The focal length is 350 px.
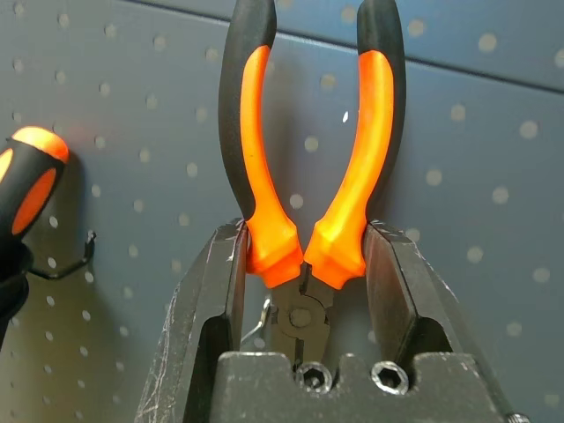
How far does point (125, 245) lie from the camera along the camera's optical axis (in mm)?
196

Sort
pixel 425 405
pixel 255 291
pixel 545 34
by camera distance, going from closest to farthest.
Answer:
pixel 425 405 → pixel 545 34 → pixel 255 291

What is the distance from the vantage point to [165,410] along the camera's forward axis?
0.217 ft

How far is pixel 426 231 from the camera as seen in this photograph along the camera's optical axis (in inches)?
5.84

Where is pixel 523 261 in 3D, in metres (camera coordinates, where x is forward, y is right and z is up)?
(0.140, 0.102, -0.021)

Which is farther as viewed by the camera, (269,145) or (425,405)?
(269,145)

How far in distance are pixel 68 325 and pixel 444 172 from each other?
236 millimetres

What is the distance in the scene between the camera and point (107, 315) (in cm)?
21.2

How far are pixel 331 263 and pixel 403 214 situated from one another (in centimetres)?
4.1

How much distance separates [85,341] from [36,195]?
0.112 metres

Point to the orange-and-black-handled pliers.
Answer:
[258,141]

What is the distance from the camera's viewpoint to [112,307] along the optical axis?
20.9cm

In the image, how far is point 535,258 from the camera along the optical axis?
13.9 cm

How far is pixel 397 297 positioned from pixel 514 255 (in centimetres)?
7.4

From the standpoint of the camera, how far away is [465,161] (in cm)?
13.9

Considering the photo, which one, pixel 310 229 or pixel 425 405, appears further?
pixel 310 229

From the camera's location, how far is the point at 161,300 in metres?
0.197

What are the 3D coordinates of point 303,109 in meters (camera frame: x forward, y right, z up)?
(0.155, 0.013, 0.045)

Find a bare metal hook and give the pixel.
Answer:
(74, 268)
